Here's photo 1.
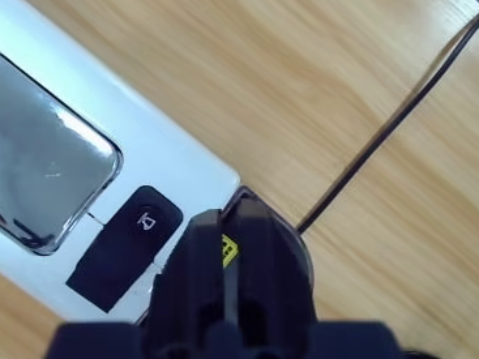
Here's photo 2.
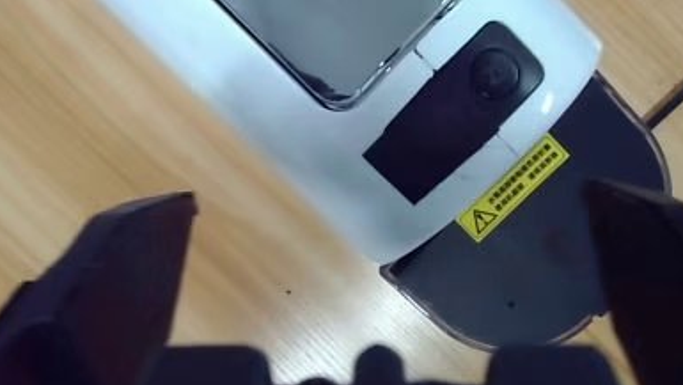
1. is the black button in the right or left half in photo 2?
Right
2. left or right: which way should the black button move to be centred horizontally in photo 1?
Right
